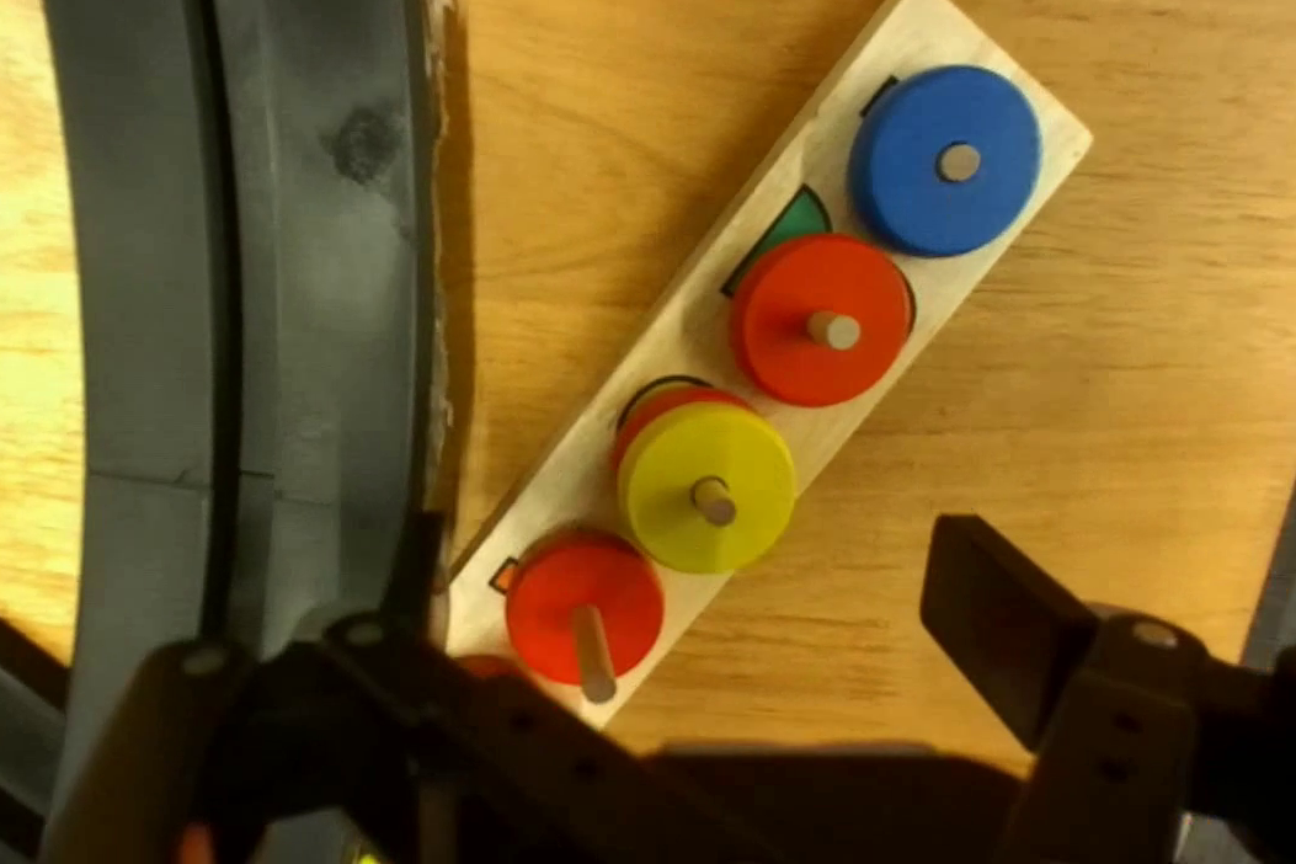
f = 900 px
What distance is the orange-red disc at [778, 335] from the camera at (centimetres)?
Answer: 18.1 centimetres.
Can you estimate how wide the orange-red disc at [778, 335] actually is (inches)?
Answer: 1.4 inches.
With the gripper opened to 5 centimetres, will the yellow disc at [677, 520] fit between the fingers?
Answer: Yes.
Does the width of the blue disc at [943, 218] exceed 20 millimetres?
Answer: Yes.
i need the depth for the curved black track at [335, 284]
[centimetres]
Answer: 16.6 centimetres.
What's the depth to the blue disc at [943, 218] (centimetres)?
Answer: 17.9 centimetres.
